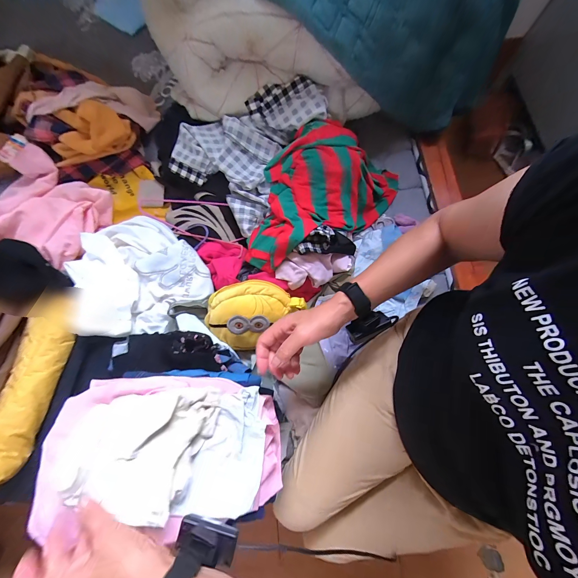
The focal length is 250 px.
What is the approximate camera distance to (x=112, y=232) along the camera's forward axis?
59.1 centimetres

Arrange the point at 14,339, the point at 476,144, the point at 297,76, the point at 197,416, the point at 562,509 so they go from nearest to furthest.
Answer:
the point at 562,509 < the point at 197,416 < the point at 14,339 < the point at 297,76 < the point at 476,144

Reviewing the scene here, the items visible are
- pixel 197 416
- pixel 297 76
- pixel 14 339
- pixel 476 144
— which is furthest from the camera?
pixel 476 144

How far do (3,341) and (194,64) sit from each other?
26.22 inches

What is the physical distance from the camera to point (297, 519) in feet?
1.499

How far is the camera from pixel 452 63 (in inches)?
23.16

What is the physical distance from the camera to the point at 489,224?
32.3 centimetres

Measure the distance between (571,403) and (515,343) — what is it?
4.9cm

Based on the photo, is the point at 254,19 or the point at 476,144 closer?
the point at 254,19

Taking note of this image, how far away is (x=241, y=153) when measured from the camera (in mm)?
605

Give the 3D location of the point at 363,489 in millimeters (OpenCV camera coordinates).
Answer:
(134, 361, 453)

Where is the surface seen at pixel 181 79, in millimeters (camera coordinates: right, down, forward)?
(-261, -507, 609)

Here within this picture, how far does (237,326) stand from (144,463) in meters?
0.245

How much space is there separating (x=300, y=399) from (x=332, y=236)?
0.358 m

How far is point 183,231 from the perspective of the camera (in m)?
0.624

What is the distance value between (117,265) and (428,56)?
827 mm

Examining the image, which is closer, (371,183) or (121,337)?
(121,337)

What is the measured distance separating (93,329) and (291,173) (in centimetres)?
52.5

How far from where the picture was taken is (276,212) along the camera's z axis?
1.822 feet

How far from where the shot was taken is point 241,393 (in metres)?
0.392

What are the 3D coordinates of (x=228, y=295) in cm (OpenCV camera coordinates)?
(-12.0, 1.4, 49.7)

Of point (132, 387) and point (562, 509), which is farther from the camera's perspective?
point (132, 387)

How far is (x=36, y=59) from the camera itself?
0.691 metres
